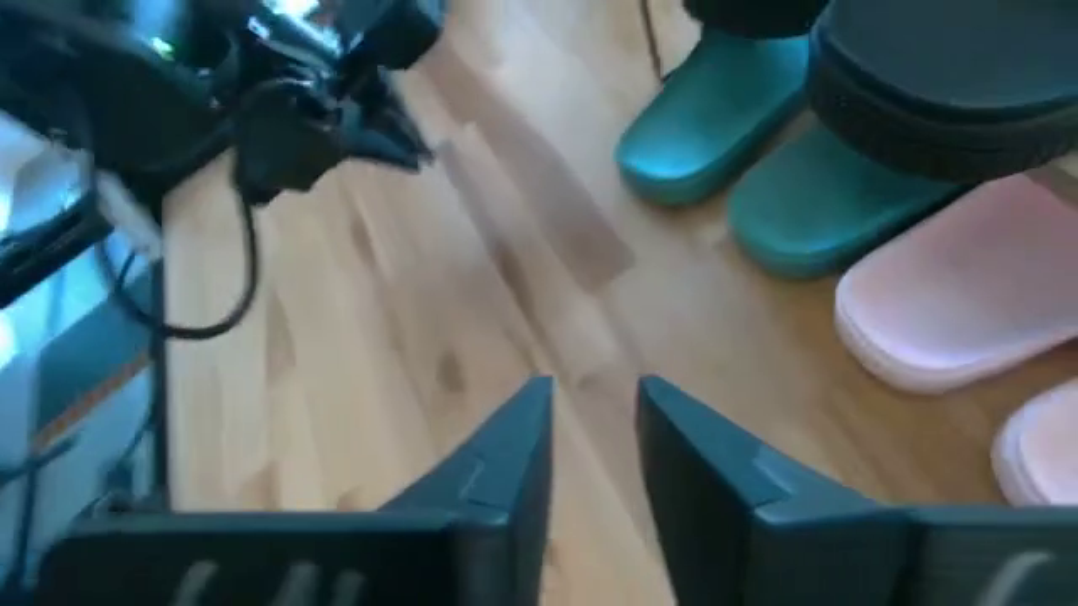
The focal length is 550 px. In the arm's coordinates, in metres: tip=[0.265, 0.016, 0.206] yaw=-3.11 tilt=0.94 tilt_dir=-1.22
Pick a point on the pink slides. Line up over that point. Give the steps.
Pink slides: at (960, 288)
Where the gripper would land: (731, 529)
Error right in the picture ≈ 0.131 m
Error up in the picture ≈ 0.107 m
Picture right, in the arm's axes = (cos(yaw), sin(yaw)) = (cos(-3.11), sin(-3.11)) = (-1.000, -0.032)
Picture up, in the arm's axes = (-sin(yaw), cos(yaw)) = (0.032, -1.000)
Move = error right × picture right + error up × picture up = 0.131 × (-1.000, -0.032) + 0.107 × (0.032, -1.000) = (-0.128, -0.111) m
Goal = tip + move = (0.265, 0.016) + (-0.128, -0.111) = (0.137, -0.095) m
Length of the move = √((-0.128)² + (-0.111)²) = 0.169 m
Lined up before the move (within 0.02 m)? 0.169 ≥ 0.02, so no
